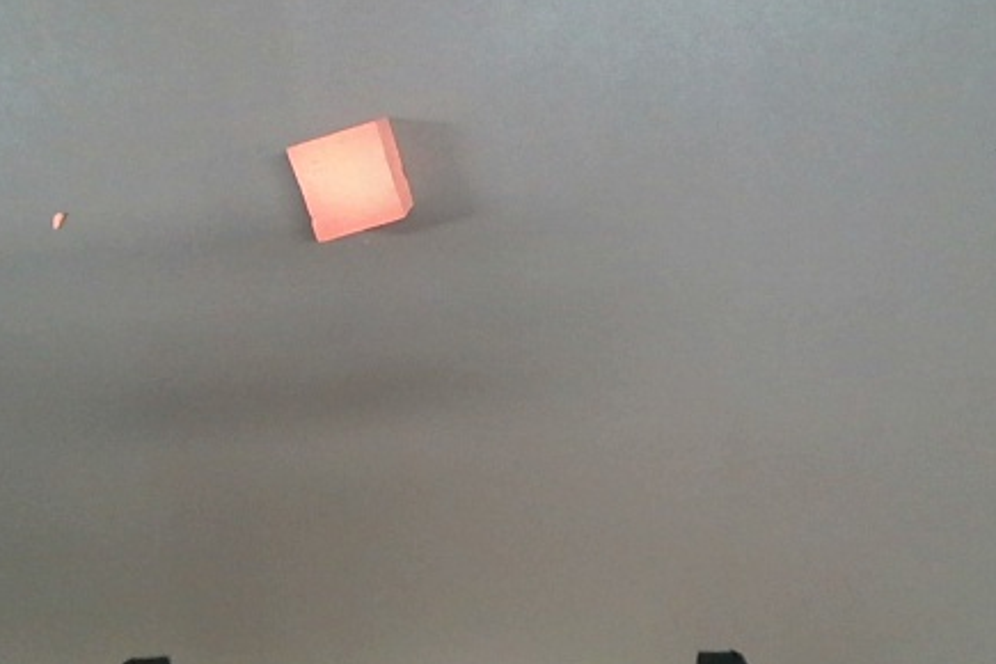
I need the width of the orange block at [349, 170]. Roughly 65 mm.
